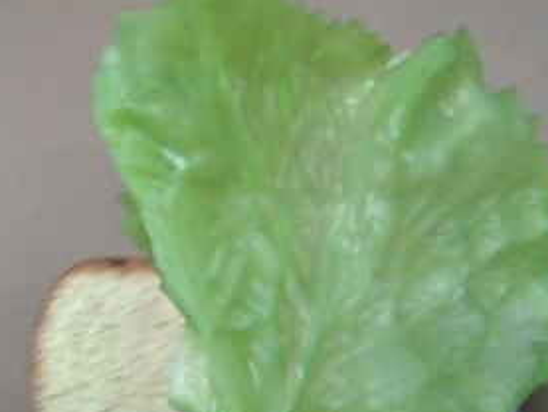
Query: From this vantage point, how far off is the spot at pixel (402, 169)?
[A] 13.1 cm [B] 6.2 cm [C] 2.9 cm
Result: [A] 13.1 cm
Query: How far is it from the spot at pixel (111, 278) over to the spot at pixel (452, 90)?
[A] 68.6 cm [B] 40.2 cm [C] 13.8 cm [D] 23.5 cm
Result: [D] 23.5 cm
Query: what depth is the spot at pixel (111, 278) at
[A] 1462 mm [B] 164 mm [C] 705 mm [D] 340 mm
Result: [D] 340 mm
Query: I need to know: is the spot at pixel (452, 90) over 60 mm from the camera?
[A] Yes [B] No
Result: [A] Yes
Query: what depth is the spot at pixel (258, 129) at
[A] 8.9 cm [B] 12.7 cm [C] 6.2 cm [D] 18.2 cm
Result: [B] 12.7 cm
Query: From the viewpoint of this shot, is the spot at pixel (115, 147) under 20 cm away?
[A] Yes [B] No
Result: [A] Yes
